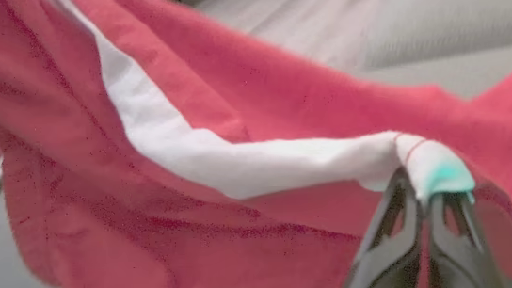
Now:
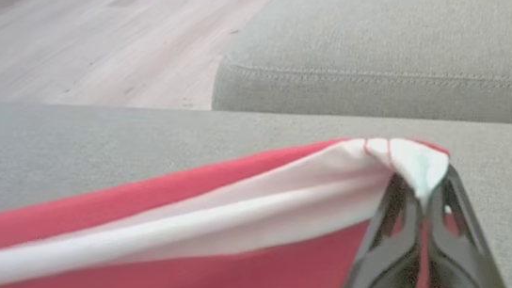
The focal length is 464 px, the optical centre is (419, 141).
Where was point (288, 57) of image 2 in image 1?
[427, 27]
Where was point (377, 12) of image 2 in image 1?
out of view
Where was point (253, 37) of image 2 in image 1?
[391, 20]
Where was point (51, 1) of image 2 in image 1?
hidden
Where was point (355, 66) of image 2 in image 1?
[489, 21]
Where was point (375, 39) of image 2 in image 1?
out of view
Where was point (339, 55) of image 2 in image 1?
[472, 15]
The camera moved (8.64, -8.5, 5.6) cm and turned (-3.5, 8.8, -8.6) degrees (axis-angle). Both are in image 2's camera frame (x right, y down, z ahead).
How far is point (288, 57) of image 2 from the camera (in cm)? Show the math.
In image 1: (427, 27)
Lens distortion: small
Corrected for the turn = (427, 27) rotated by (3.5, -8.8, 8.6) degrees = (375, -7)
Disparity in x = 375 - 288 = 87 px
Pixels from centre = 375 - 419 = -44 px
Depth = (focal length * move right - pixels from centre * move ahead) / disparity = (464 * 8.64 - (-44) * 5.6) / 87 = (4008.96 - (-246.4)) / 87 = 4255.36 / 87 = 48.9 cm
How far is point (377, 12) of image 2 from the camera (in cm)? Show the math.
In image 1: out of view, so can't triangulate
Estimated depth ≈ 51.9 cm
